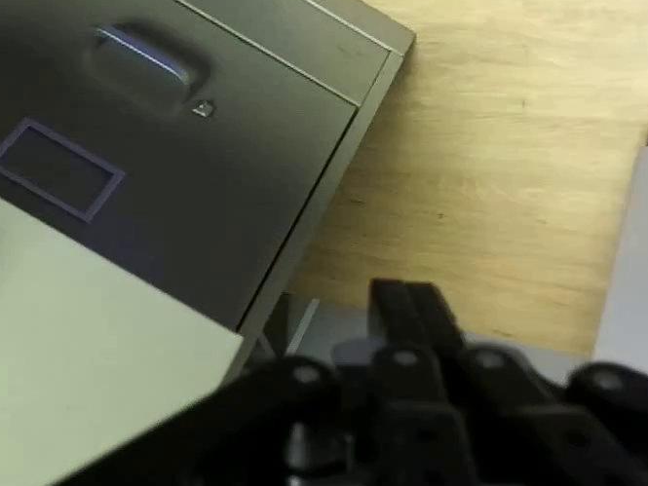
How far does the point at column 121, row 359 sit from the point at column 208, row 420, in cm? Round it. Spell it out.
twenty-eight centimetres

Tell me the distance from the viewpoint to the point at column 32, row 277. I need it in cm. Round it. Spell it out.
thirty-eight centimetres

How far from the camera would you say the point at column 208, row 420 is, in cm? Round it. Spell it out.
eleven centimetres

Looking at this photo, what's the depth of the point at column 417, row 460, in cm? Round it. Spell it out.
ten centimetres

How far back from the lens is the point at column 102, row 284, in cm? Round it. Spell it out.
thirty-nine centimetres

How much farther from the camera is the point at column 252, row 269 than the point at column 379, row 451, in cm? Round it. Spell it out.
forty-three centimetres

